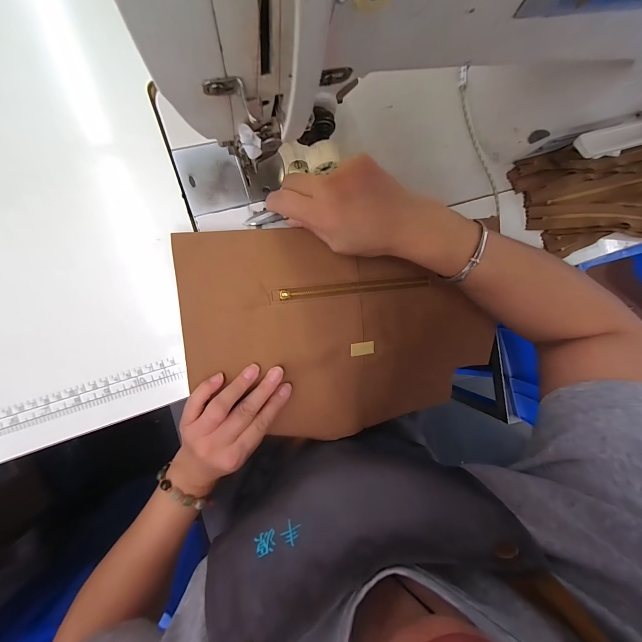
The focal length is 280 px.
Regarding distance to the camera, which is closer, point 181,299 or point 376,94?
point 181,299

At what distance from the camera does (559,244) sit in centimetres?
34.0

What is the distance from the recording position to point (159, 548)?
287 millimetres

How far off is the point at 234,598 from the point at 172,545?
0.138m

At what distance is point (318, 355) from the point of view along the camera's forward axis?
295 millimetres

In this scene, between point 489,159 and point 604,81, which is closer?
point 604,81

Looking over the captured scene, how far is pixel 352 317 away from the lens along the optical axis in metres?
0.295

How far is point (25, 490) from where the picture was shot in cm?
62.4

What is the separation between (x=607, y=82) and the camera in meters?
0.212

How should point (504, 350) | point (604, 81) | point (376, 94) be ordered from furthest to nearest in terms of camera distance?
point (504, 350), point (376, 94), point (604, 81)

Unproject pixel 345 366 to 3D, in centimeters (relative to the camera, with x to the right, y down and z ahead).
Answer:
(2.6, 4.9, 30.2)

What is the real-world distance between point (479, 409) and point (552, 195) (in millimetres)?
536

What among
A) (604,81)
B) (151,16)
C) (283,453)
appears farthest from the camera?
(283,453)

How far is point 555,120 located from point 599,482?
305 millimetres

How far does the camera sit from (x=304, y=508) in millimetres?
248

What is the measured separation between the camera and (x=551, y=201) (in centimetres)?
32.5

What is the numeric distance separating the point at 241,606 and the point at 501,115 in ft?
1.599

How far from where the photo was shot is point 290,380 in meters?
0.296

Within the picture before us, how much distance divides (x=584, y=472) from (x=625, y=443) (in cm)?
3.4

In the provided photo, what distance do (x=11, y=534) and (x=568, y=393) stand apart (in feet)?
3.341

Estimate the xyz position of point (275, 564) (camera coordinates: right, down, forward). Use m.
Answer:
(-0.035, 0.188, 0.215)

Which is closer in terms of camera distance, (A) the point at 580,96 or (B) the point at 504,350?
(A) the point at 580,96

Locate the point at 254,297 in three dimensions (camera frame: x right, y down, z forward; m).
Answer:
(-0.067, -0.024, 0.280)
